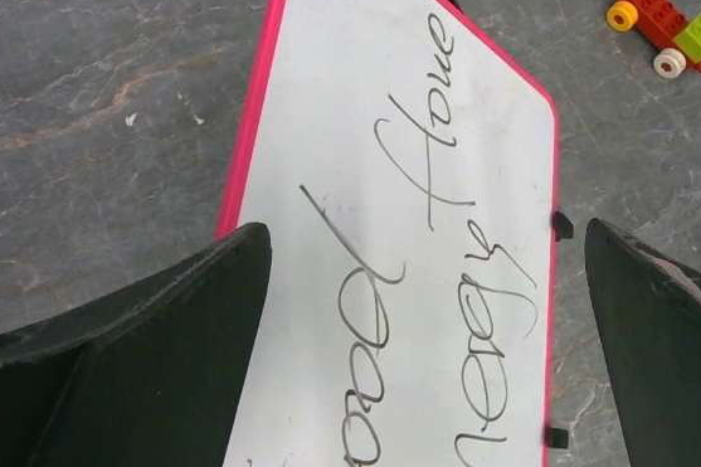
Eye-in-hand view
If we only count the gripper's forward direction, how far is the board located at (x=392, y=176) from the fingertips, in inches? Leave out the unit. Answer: 4
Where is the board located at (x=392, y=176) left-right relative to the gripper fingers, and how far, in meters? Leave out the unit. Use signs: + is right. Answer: -0.02
